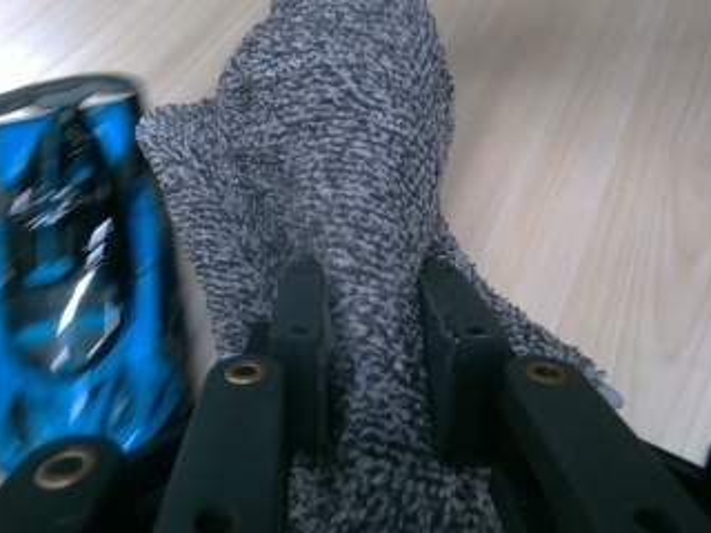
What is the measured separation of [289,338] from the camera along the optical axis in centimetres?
6.9

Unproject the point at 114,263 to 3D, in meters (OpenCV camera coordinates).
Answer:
(-0.081, -0.001, 0.156)

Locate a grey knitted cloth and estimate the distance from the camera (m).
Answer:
[341,189], 0.083 m

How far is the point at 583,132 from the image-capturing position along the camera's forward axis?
0.230 m

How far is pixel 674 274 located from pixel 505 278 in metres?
0.068

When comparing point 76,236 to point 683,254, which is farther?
point 683,254

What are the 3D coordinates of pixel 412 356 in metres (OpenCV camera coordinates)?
(0.009, 0.015, 0.080)

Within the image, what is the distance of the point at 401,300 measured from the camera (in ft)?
0.266

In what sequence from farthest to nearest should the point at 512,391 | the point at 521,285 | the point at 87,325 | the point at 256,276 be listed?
the point at 521,285
the point at 87,325
the point at 256,276
the point at 512,391

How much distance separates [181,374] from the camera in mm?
156

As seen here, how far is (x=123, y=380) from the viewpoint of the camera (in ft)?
0.468

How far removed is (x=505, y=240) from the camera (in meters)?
0.200

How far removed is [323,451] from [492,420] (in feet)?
0.086

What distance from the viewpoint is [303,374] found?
0.229ft

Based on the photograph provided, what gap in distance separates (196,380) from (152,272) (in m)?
0.041

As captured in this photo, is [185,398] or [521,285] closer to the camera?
[185,398]

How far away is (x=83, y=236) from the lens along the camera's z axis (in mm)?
157

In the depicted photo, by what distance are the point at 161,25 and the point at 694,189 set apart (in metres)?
0.269
